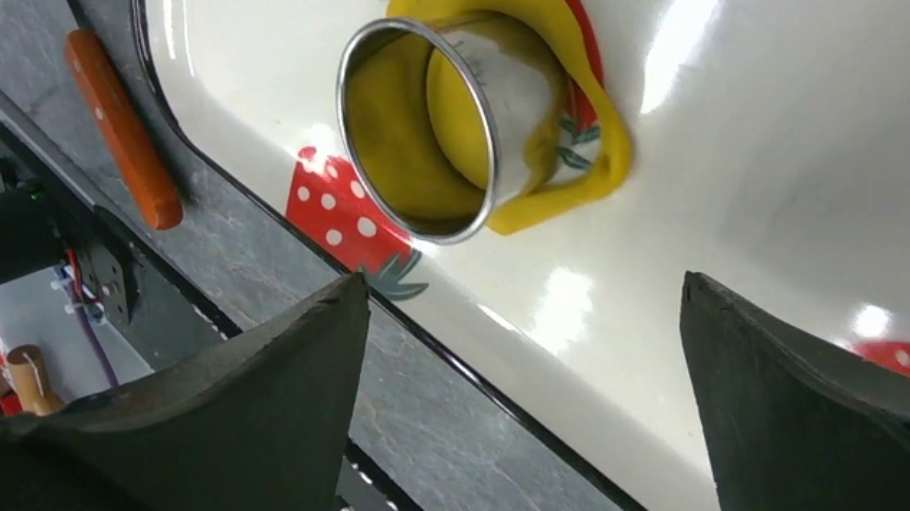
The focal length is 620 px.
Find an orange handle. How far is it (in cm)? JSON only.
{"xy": [144, 174], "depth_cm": 32.5}
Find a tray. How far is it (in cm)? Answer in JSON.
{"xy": [866, 23], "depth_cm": 12.6}
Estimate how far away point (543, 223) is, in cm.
19.6
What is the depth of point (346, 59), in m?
0.166
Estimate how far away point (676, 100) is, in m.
0.156
